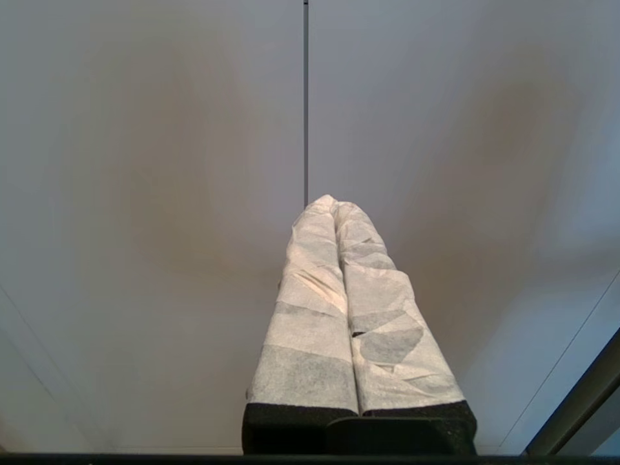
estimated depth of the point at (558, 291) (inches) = 24
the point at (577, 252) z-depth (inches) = 23
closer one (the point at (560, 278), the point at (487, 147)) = point at (487, 147)
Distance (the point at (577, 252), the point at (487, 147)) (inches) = 10
